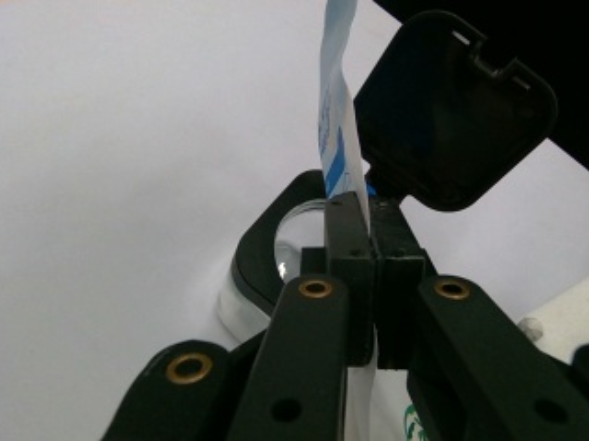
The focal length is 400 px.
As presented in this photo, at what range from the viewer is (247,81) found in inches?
12.72

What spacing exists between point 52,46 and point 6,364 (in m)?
0.213

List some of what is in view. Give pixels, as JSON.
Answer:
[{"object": "thin blue-and-white strip", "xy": [335, 129]}, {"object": "black neck ring", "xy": [282, 241]}]

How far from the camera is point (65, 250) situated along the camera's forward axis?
0.225 metres

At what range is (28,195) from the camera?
0.234 meters

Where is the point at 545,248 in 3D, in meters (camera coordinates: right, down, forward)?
(0.216, 0.025, 0.329)

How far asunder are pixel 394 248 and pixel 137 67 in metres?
0.278

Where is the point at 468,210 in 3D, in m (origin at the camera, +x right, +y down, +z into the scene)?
(0.145, -0.008, 0.325)

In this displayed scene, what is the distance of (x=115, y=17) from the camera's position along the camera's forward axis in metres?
0.316

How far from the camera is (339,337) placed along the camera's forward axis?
6.4 centimetres

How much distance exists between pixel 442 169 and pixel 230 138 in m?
0.164

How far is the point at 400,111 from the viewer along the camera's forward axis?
0.175 meters

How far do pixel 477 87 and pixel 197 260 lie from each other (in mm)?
175

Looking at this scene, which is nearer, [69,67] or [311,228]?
[311,228]

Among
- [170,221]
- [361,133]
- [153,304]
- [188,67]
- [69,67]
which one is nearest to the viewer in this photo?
[361,133]

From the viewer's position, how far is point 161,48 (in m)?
0.314

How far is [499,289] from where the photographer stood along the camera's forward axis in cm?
29.5

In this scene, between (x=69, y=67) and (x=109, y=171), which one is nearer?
(x=109, y=171)
